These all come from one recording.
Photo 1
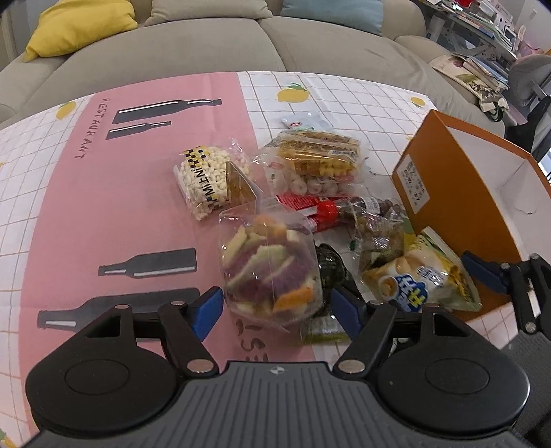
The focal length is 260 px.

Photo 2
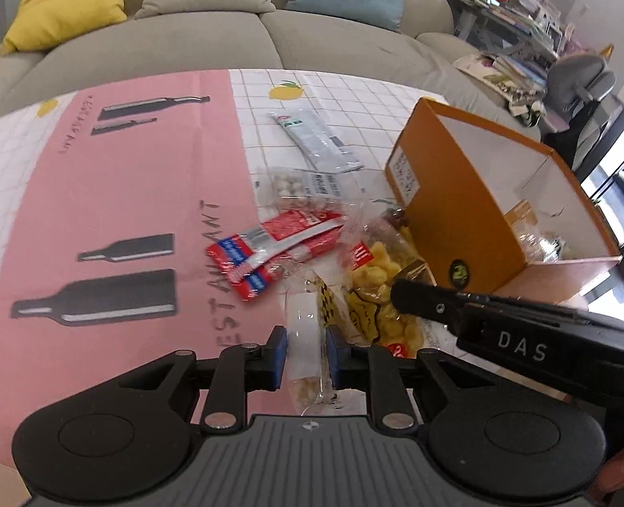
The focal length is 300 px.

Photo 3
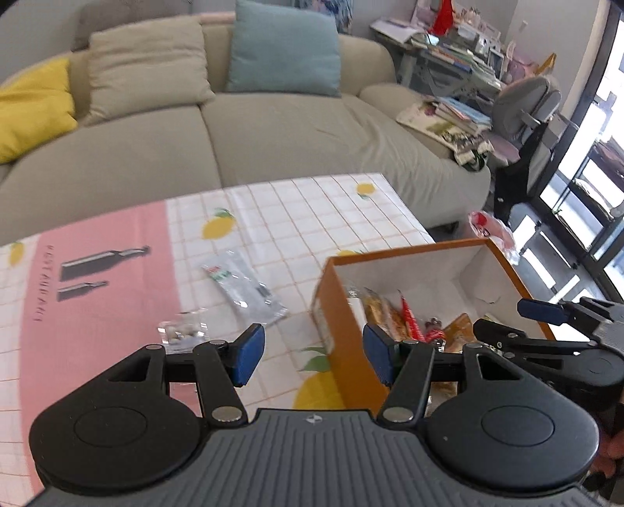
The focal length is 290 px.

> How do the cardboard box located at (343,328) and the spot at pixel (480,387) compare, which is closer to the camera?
spot at pixel (480,387)
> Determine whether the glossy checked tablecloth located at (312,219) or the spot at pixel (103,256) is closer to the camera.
spot at pixel (103,256)
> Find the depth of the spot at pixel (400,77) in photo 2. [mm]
607
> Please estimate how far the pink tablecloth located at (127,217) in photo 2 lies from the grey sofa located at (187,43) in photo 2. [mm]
487
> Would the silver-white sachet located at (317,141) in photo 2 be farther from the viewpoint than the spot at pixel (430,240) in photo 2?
yes
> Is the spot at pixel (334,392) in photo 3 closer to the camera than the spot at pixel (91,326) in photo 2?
no
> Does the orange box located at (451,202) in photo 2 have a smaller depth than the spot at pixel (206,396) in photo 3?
no
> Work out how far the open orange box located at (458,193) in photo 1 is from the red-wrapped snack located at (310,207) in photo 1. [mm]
147
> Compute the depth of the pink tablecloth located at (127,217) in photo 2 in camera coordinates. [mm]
246
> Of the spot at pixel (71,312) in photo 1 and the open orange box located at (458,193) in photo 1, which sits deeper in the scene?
open orange box located at (458,193) in photo 1
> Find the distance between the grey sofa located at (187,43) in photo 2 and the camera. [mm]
488
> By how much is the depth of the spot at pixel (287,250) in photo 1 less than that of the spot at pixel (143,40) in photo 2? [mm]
312
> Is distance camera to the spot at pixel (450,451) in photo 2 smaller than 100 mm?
yes
